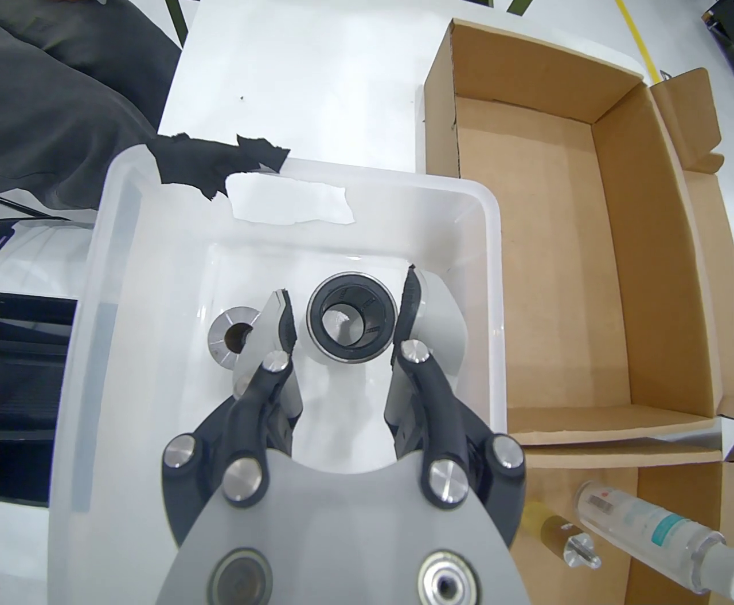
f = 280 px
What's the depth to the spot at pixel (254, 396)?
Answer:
0.077 m.
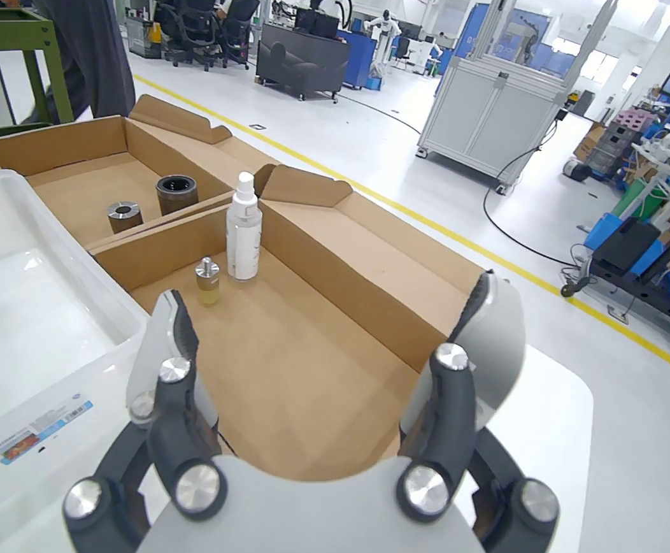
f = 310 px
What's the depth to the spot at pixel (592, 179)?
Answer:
3.856 m.
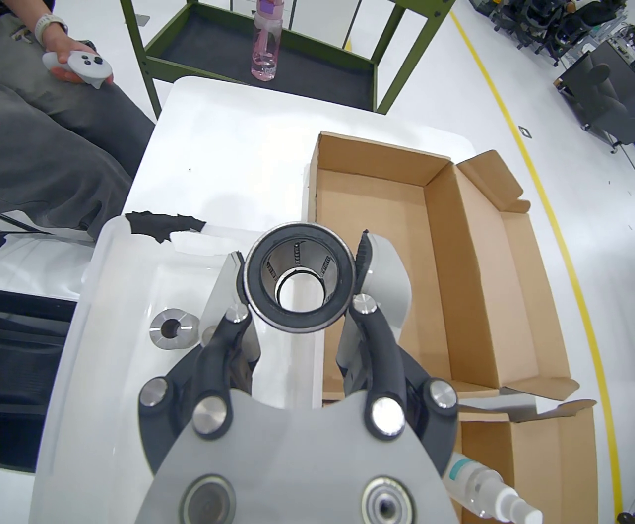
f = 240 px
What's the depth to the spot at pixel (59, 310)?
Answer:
0.465 m.
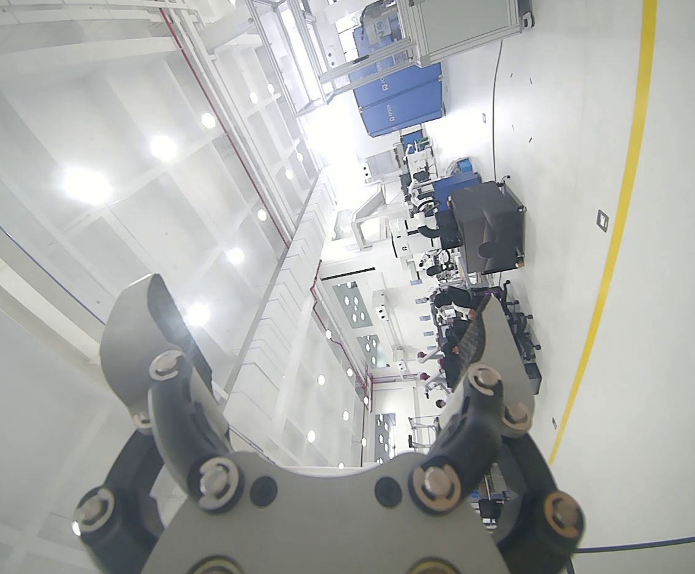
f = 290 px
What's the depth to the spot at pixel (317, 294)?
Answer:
6.775 m.
